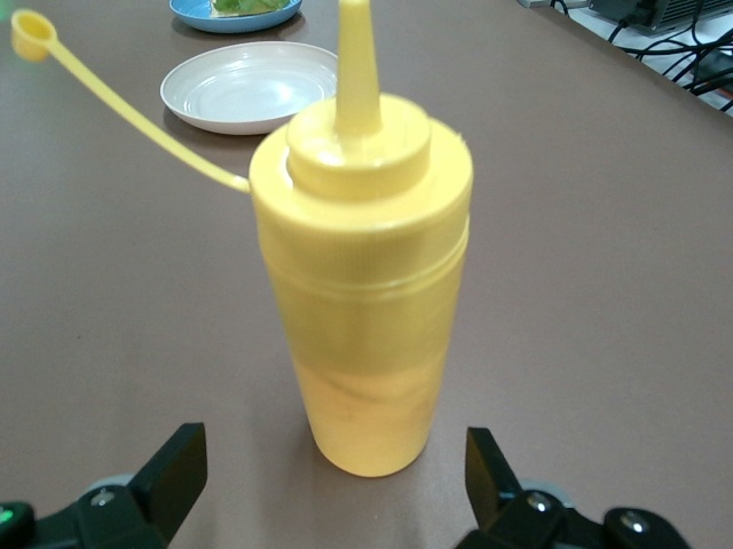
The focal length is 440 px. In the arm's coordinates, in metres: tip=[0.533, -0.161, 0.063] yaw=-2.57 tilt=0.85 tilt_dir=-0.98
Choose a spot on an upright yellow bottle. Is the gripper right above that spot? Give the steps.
Upright yellow bottle: pixel (361, 287)
Where the gripper would land: (350, 491)
Gap right in the picture ~ 0.011 m
Gap up in the picture ~ 0.007 m
Picture right, in the arm's axes = (cos(yaw), sin(yaw)) = (cos(-2.57), sin(-2.57)) = (-0.841, -0.541)
Picture up, in the arm's axes = (-sin(yaw), cos(yaw)) = (0.541, -0.841)
Move = gap right * picture right + gap up * picture up = 0.011 * (-0.841, -0.541) + 0.007 * (0.541, -0.841) = (-0.005, -0.012) m
Target = tip + move = (0.533, -0.161) + (-0.005, -0.012) = (0.528, -0.173) m
Distance to move = sqrt((-0.005)**2 + (-0.012)**2) = 0.013 m
Lined up (within 0.02 m)? 0.013 < 0.02, so yes
